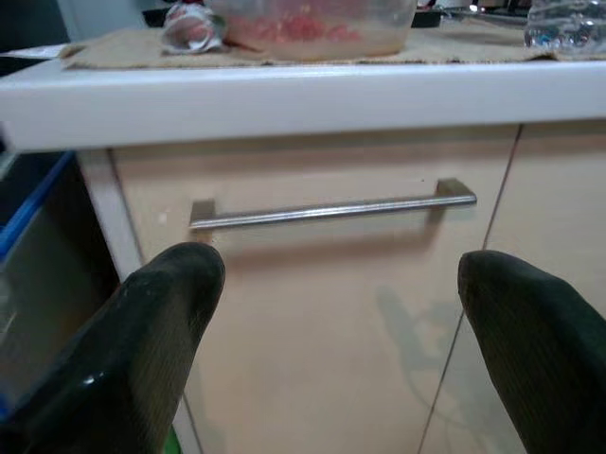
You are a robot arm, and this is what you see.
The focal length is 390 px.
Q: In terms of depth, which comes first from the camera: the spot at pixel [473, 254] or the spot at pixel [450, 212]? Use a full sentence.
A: In the depth comparison of the spot at pixel [473, 254] and the spot at pixel [450, 212], the closer one is the spot at pixel [473, 254].
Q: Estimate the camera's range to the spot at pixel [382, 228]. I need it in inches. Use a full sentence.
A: The camera is separated from the spot at pixel [382, 228] by 11.6 inches.
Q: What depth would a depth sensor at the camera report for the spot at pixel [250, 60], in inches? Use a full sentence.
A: The distance from the camera to the spot at pixel [250, 60] is 9.3 inches.
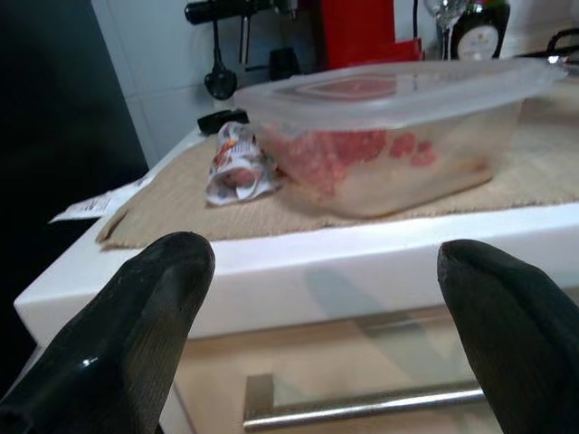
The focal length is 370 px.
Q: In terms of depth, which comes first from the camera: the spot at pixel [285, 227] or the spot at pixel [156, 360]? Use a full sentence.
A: In the depth comparison of the spot at pixel [285, 227] and the spot at pixel [156, 360], the closer one is the spot at pixel [156, 360].
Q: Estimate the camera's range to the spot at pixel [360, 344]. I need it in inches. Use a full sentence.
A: The camera is separated from the spot at pixel [360, 344] by 7.6 inches.
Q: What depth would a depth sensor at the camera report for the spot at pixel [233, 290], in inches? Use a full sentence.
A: The distance from the camera to the spot at pixel [233, 290] is 6.4 inches.
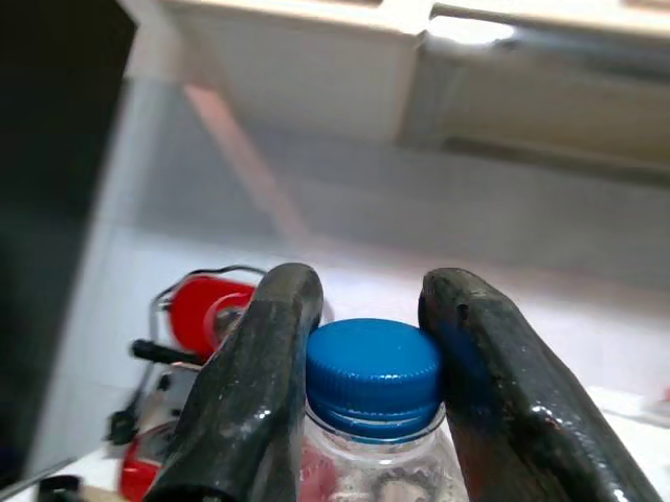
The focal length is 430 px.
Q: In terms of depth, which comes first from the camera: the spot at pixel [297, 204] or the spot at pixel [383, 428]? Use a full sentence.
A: In the depth comparison of the spot at pixel [297, 204] and the spot at pixel [383, 428], the closer one is the spot at pixel [383, 428].
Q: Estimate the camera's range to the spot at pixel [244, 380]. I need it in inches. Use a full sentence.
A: The camera is separated from the spot at pixel [244, 380] by 2.3 inches.
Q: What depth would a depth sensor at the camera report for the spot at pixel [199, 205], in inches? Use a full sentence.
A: The distance from the camera to the spot at pixel [199, 205] is 31.1 inches.
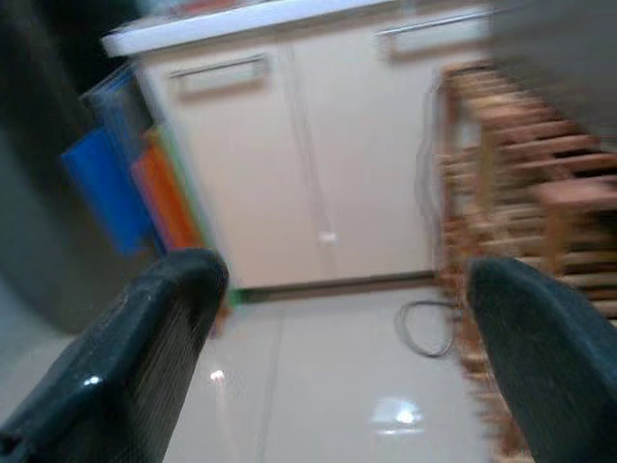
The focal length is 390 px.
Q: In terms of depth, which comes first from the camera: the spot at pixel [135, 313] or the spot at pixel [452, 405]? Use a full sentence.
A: In the depth comparison of the spot at pixel [135, 313] and the spot at pixel [452, 405], the closer one is the spot at pixel [135, 313].
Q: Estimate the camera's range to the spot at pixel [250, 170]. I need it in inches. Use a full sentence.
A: The camera is separated from the spot at pixel [250, 170] by 35.4 inches.
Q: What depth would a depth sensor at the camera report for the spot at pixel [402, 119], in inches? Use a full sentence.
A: The distance from the camera to the spot at pixel [402, 119] is 31.9 inches.
